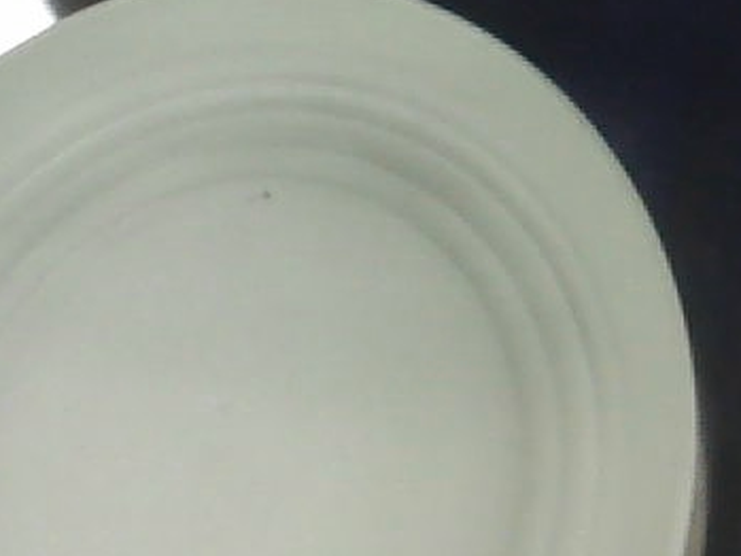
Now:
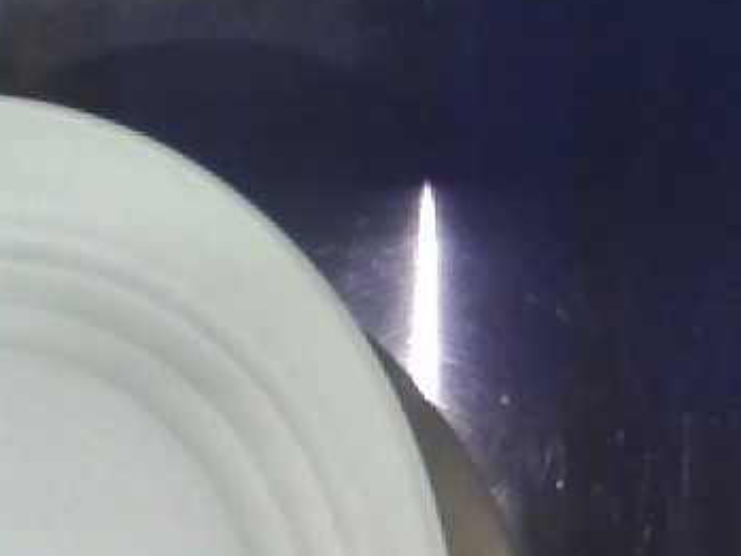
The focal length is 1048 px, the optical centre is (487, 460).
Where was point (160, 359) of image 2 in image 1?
[440, 196]
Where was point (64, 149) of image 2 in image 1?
[385, 23]
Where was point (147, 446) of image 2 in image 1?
[426, 264]
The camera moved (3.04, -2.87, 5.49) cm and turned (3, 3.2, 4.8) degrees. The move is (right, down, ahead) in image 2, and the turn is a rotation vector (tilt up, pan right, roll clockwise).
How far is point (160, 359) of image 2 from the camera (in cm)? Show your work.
Match in image 1: (440, 196)
Lens distortion: small
Corrected for the turn = (440, 196) rotated by (-3, -3.2, -4.8) degrees = (363, 260)
Disparity in x = 363 - 160 = 203 px
Pixels from centre = 363 - 487 = -124 px
Depth = (focal length · move right - pixels from centre · move ahead) / disparity = (1048 · 3.04 - (-124) · 5.49) / 203 = (3185.92 - (-680.76)) / 203 = 3866.68 / 203 = 19.0 cm
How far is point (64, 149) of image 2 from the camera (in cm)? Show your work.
Match in image 1: (385, 23)
Lens distortion: small
Corrected for the turn = (385, 23) rotated by (-3, -3.2, -4.8) degrees = (295, 95)
Disparity in x = 295 - 64 = 231 px
Pixels from centre = 295 - 487 = -192 px
Depth = (focal length · move right - pixels from centre · move ahead) / disparity = (1048 · 3.04 - (-192) · 5.49) / 231 = (3185.92 - (-1054.08)) / 231 = 4240 / 231 = 18.4 cm
